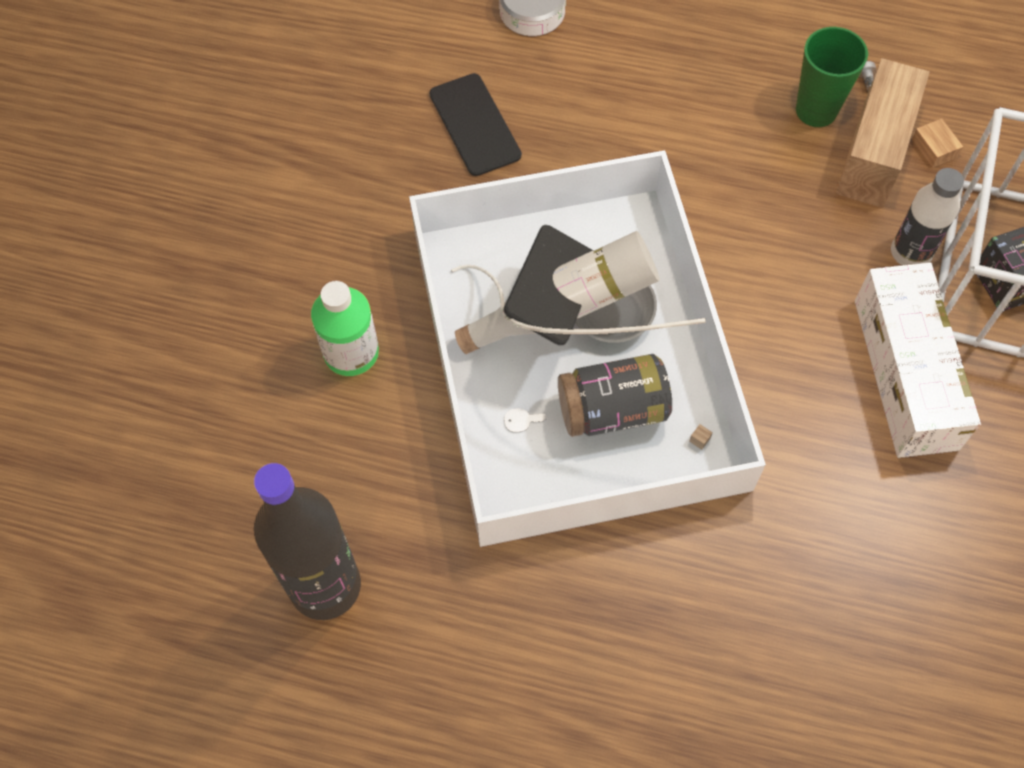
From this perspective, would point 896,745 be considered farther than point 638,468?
No

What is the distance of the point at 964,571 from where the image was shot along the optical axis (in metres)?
1.31

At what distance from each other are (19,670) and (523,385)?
603 mm

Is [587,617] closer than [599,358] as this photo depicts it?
Yes

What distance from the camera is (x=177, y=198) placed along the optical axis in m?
1.52

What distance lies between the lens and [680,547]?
4.342ft

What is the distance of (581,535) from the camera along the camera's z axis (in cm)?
133.0

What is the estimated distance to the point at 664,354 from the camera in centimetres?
141.8

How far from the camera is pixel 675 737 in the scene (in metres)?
1.24

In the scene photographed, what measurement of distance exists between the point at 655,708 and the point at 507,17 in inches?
34.75

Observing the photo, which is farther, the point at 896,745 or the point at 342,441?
the point at 342,441

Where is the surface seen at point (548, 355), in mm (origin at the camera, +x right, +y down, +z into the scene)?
(41, -32, 1419)

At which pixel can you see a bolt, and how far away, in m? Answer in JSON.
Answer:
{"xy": [868, 73], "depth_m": 1.570}

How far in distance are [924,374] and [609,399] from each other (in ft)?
1.10

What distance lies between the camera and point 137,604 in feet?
4.27

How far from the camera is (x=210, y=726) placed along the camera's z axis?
1248 millimetres

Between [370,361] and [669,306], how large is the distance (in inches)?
13.72

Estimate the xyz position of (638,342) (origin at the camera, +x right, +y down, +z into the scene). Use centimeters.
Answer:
(14.4, -4.7, 142.5)

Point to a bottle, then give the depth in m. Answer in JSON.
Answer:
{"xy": [580, 286], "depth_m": 1.344}
